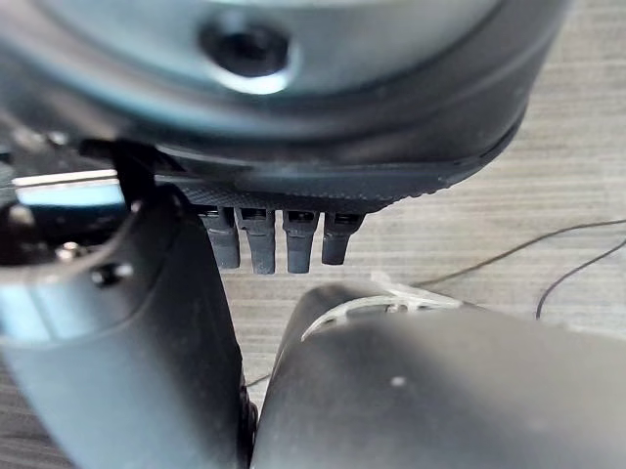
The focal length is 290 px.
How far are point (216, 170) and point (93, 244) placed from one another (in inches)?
0.95

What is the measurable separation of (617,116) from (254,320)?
88.6 cm

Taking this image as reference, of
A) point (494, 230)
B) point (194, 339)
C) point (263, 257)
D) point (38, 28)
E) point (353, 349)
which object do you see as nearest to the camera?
point (38, 28)

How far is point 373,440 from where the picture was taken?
0.197 ft

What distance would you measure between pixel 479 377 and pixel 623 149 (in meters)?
0.803

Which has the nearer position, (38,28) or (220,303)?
(38,28)

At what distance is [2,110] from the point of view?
0.036 m

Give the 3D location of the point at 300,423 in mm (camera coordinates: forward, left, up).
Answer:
(65, 3, -39)

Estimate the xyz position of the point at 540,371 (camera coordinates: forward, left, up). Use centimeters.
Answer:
(6.8, -5.2, -2.9)

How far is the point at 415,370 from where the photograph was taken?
0.071 m

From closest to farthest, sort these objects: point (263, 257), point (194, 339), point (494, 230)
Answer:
point (194, 339)
point (263, 257)
point (494, 230)

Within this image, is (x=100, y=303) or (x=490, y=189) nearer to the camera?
(x=100, y=303)

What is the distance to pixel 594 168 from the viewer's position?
58.3 centimetres

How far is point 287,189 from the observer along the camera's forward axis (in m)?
0.068

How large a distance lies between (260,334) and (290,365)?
0.656 m

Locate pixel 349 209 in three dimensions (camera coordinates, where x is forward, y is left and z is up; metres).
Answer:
(0.095, -0.012, 0.011)

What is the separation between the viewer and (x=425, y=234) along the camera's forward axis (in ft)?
2.101

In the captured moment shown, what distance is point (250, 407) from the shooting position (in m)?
0.071

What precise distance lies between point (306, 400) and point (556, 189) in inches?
28.92

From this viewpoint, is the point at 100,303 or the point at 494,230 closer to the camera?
the point at 100,303

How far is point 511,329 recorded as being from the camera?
0.094 meters

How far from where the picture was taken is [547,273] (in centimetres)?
57.6

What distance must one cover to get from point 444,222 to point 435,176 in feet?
2.045
